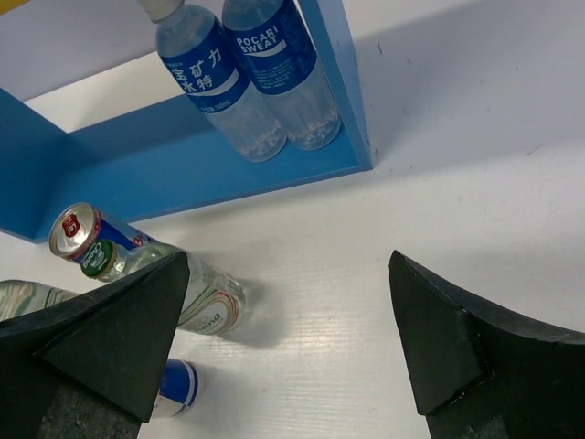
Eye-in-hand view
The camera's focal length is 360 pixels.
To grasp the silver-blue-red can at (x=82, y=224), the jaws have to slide left.
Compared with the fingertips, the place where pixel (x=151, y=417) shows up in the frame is lower.
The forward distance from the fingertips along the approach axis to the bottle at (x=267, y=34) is 20.7 cm.
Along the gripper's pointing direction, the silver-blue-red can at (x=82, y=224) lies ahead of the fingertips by 11.2 cm.
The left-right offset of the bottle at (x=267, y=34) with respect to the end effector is 2.2 cm to the left.
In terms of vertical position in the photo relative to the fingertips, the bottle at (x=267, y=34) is further up.
